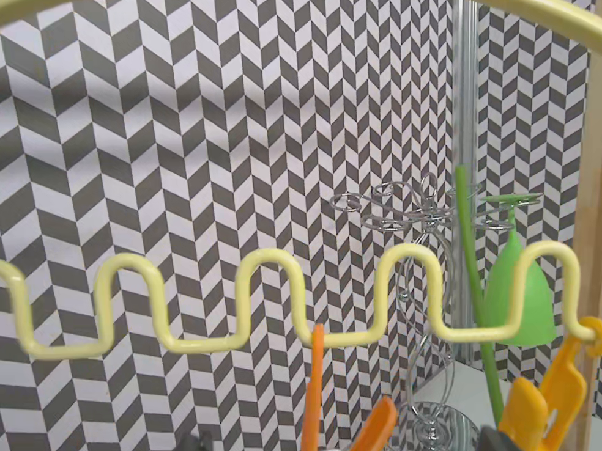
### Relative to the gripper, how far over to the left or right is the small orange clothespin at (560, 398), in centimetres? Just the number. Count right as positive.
6.2

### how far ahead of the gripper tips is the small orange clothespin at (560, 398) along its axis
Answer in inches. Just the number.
0.5

